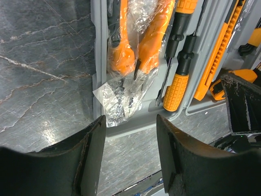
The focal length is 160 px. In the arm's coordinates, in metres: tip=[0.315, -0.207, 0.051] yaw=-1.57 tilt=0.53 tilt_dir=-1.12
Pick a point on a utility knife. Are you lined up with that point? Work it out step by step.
Utility knife: pixel (216, 61)
Spot straight below the gripper: (123, 109)
Gap right in the image ≈ 0.127 m
Gap up in the image ≈ 0.025 m
Image right, in the arm's axes = (cos(yaw), sin(yaw)) = (cos(-1.57), sin(-1.57)) = (0.001, -1.000)
Image up, in the arm's axes = (-sin(yaw), cos(yaw)) = (1.000, 0.001)
Move = gap right × image right + gap up × image up = 0.127 × (0.001, -1.000) + 0.025 × (1.000, 0.001) = (0.025, -0.127) m
Goal = tip + move = (0.315, -0.207) + (0.025, -0.127) = (0.340, -0.334) m
Distance to move = √(0.025² + (-0.127)²) = 0.129 m
Lined up (within 0.02 m)? 0.129 ≥ 0.02, so no
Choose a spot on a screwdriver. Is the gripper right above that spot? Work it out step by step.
Screwdriver: pixel (179, 77)
Spot straight below the gripper: (123, 109)
Gap right in the image ≈ 0.069 m
Gap up in the image ≈ 0.017 m
Image right, in the arm's axes = (cos(yaw), sin(yaw)) = (cos(-1.57), sin(-1.57)) = (0.001, -1.000)
Image up, in the arm's axes = (-sin(yaw), cos(yaw)) = (1.000, 0.001)
Move = gap right × image right + gap up × image up = 0.069 × (0.001, -1.000) + 0.017 × (1.000, 0.001) = (0.017, -0.069) m
Goal = tip + move = (0.315, -0.207) + (0.017, -0.069) = (0.332, -0.276) m
Distance to move = √(0.017² + (-0.069)²) = 0.071 m
Lined up (within 0.02 m)? 0.071 ≥ 0.02, so no
